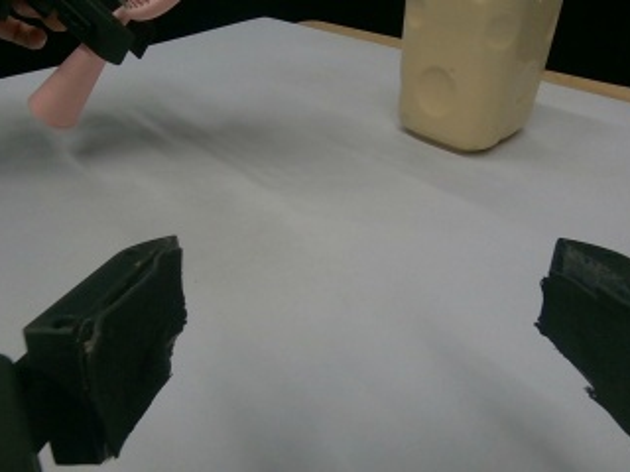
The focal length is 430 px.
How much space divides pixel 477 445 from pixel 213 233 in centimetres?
17.2

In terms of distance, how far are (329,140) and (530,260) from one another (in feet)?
0.579

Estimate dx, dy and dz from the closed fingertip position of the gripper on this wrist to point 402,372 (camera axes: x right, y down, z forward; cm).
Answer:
(2.6, 4.9, 6.1)

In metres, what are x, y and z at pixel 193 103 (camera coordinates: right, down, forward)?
(-0.116, -0.127, 0.410)

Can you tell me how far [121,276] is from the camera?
74mm

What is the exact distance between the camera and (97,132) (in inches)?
14.47

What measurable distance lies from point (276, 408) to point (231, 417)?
17 millimetres

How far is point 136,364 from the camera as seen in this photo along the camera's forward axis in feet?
0.243

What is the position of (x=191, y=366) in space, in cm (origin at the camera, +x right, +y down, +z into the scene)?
(-5.2, 5.5, 18.0)

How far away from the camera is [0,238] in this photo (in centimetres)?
25.8

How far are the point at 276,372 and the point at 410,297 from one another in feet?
0.238

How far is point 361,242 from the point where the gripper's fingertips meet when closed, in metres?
0.126

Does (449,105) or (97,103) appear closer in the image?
(449,105)

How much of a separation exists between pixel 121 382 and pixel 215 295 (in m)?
0.144

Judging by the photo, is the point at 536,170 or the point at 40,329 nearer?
the point at 40,329

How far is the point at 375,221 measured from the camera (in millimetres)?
252

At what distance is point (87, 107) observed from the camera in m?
0.416

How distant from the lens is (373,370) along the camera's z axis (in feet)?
0.572

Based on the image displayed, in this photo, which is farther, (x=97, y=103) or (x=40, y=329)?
(x=97, y=103)

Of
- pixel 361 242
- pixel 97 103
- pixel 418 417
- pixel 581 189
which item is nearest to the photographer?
pixel 418 417

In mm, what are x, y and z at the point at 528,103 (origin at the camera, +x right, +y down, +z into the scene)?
(155, -97, 308)

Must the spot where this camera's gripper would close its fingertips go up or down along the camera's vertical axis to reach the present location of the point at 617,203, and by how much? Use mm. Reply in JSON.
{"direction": "up", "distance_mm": 26}

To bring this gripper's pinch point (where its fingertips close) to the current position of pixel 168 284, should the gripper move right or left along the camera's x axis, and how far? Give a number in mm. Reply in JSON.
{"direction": "left", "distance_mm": 38}

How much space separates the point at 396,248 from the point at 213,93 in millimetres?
286

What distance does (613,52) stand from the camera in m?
1.485

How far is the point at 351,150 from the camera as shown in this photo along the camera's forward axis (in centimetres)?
32.1

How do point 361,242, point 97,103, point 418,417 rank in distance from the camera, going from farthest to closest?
point 97,103 > point 361,242 > point 418,417
